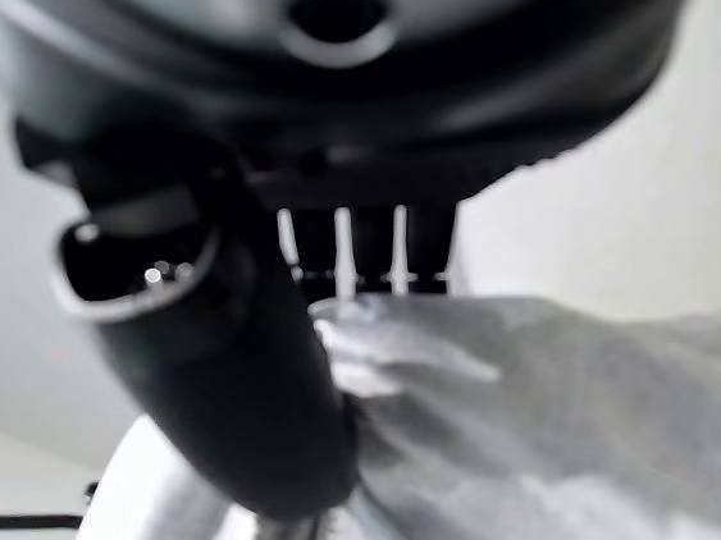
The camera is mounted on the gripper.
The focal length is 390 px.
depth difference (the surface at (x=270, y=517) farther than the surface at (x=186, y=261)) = 2 cm.
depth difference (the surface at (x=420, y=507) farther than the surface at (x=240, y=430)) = 2 cm.
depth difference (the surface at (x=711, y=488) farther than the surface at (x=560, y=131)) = 3 cm.
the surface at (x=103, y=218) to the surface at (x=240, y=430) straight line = 4 cm.
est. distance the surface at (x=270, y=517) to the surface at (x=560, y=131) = 9 cm.
